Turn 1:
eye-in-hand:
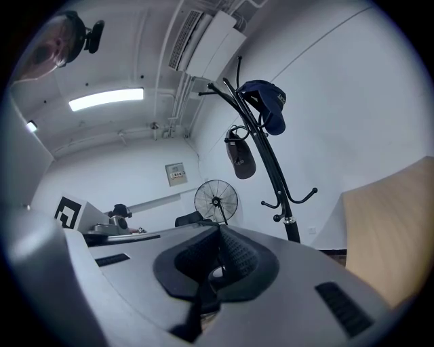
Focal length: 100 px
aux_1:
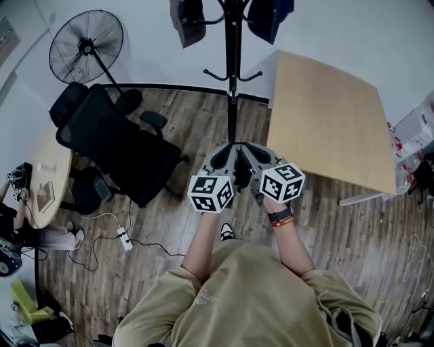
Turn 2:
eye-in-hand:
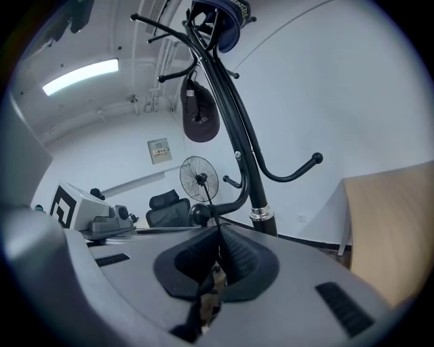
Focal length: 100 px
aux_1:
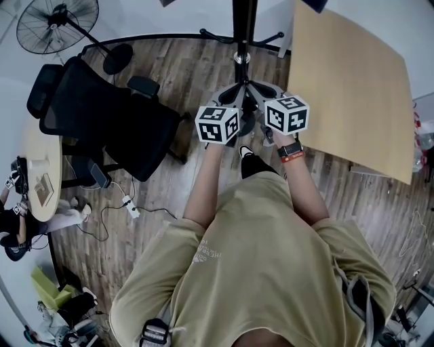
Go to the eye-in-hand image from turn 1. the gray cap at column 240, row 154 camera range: 0.63 meters
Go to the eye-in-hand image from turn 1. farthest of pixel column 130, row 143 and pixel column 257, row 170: pixel column 130, row 143
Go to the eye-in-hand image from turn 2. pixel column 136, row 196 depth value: 1.88 meters
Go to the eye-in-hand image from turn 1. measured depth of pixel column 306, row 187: 0.90 meters
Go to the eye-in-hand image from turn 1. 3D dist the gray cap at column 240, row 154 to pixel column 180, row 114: 2.21 meters
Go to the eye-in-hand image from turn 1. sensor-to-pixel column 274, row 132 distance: 0.34 meters
